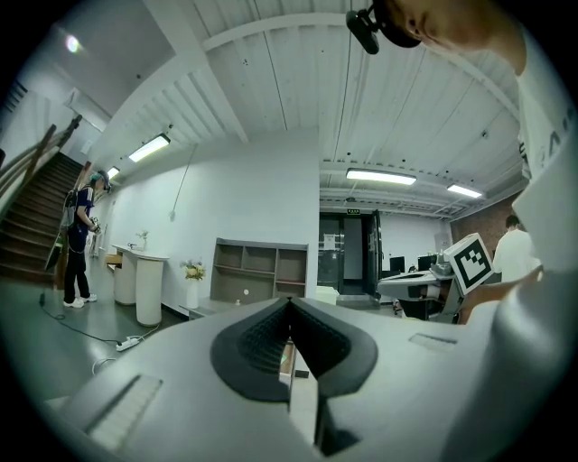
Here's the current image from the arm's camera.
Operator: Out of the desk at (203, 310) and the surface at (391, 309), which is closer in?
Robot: the desk at (203, 310)
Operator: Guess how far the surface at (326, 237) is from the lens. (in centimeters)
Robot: 364.9cm
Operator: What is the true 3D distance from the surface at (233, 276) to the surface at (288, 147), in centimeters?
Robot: 158.4cm
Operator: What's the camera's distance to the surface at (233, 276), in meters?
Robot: 1.242m
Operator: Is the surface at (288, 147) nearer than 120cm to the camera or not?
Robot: no
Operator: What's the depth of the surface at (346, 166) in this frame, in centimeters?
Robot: 206.3cm
